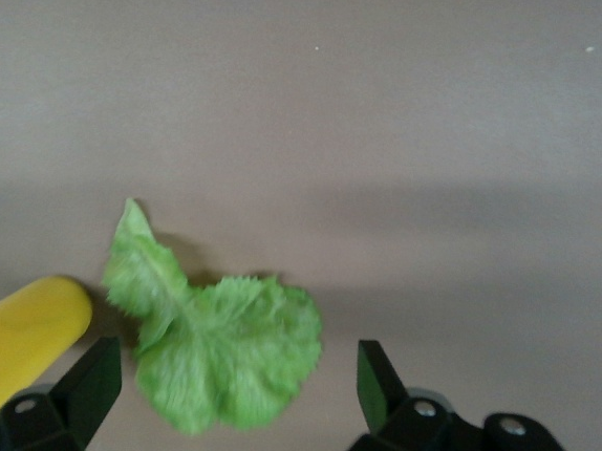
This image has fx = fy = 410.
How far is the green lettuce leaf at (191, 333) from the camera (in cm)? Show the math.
Actual size ≈ 14.4 cm
Edges: (109, 290), (299, 390)
Size in the image = √((299 − 109)² + (390 − 290)²) = 215 px
Depth = focal length × actual size / size in the image = 410 × 14.4 / 215 = 27.5 cm
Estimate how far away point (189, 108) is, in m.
0.254
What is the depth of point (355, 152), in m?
0.258
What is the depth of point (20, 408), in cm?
10.3
